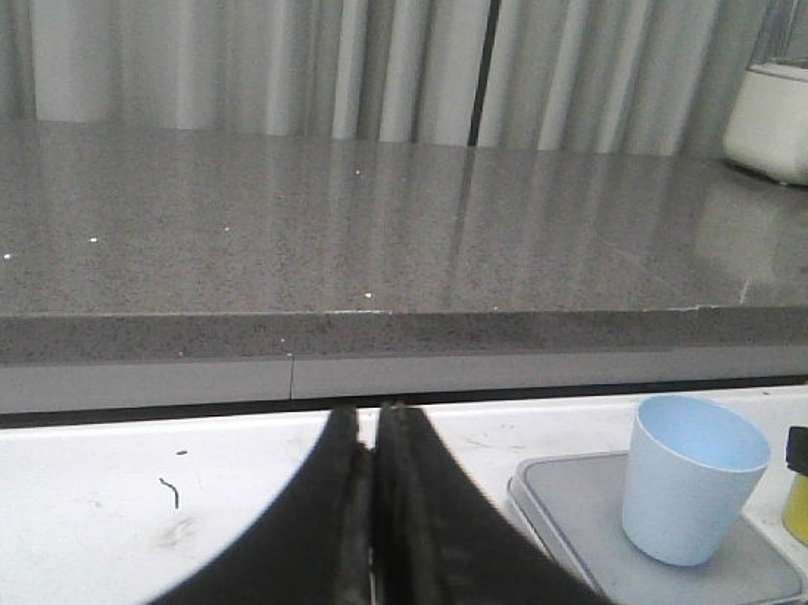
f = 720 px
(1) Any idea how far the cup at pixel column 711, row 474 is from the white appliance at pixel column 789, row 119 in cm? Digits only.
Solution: 96.5
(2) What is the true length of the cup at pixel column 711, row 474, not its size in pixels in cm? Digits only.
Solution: 10.1
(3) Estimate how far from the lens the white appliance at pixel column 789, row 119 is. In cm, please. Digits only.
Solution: 115.5
